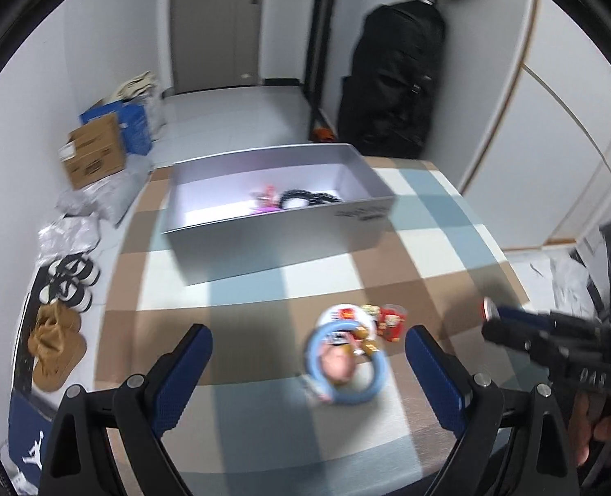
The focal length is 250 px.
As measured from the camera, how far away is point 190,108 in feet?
5.217

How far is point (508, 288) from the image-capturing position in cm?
21.7

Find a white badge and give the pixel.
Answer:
[343,316]

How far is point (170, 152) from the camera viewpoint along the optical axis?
112.6cm

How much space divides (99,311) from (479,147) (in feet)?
3.413

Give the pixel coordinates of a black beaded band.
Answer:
(303,197)

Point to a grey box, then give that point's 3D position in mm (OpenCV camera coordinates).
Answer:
(275, 244), at (-23, -3, 191)

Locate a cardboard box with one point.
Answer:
[95, 150]

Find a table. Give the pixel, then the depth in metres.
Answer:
[442,236], 0.261 metres

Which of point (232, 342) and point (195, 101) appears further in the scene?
point (195, 101)

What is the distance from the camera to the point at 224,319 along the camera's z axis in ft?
0.583

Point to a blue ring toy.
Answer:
(344, 367)

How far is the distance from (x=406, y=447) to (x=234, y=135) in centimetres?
146.3

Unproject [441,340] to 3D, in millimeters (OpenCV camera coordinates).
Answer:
(114, 76, 178)

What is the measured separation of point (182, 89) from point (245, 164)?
2.481m

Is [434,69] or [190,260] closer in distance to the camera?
[190,260]

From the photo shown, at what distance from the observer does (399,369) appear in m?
0.161

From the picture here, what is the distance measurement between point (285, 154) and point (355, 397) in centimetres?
22.0

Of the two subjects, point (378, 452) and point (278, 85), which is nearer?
point (378, 452)

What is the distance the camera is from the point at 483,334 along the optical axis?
5.36 inches

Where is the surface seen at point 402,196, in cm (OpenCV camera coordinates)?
(12.5, -6.8, 30.4)

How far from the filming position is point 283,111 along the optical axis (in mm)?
1558

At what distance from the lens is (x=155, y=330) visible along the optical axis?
6.37 inches
